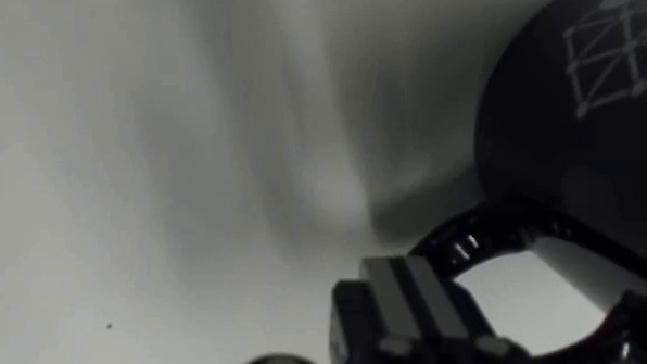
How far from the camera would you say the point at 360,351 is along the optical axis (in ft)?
0.444

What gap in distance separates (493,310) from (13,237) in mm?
143

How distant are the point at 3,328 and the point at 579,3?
177mm

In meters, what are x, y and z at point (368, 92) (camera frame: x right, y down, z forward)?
(0.012, -0.024, 0.219)

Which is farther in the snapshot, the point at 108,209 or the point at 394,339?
the point at 108,209

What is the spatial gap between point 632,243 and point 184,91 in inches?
4.52

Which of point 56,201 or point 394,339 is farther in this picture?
point 56,201

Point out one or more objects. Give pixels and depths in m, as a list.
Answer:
- cup [639,123]: 0.161 m

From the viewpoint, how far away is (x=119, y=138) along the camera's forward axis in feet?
0.692

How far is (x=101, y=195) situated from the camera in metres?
0.214

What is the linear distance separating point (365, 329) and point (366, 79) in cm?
9.1

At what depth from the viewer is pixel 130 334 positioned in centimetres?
22.7

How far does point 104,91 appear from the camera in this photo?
0.207 m

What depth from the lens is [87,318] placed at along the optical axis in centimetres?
22.4

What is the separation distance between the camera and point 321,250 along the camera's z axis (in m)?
0.230

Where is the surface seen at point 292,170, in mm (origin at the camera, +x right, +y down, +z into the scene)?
(-9, -3, 222)

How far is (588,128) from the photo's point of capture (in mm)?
174

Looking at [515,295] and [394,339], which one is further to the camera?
[515,295]
